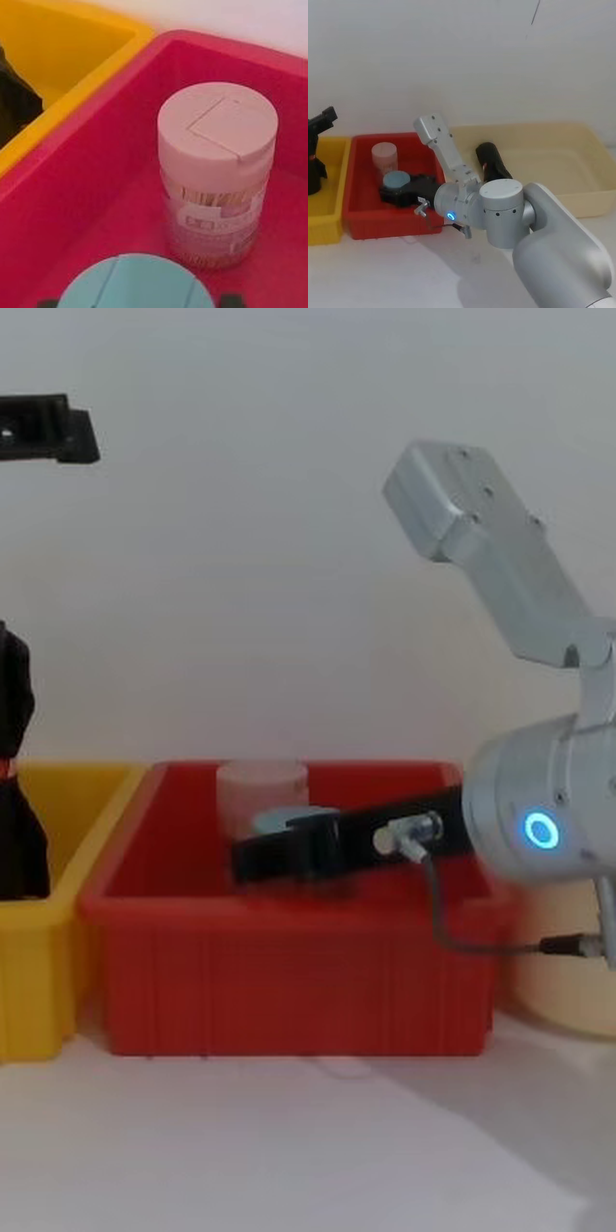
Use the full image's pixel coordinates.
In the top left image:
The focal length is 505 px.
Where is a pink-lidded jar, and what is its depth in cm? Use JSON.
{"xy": [216, 169], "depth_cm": 19.8}
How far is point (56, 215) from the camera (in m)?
0.24
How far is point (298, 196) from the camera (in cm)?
27.8
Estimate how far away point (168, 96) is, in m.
0.29
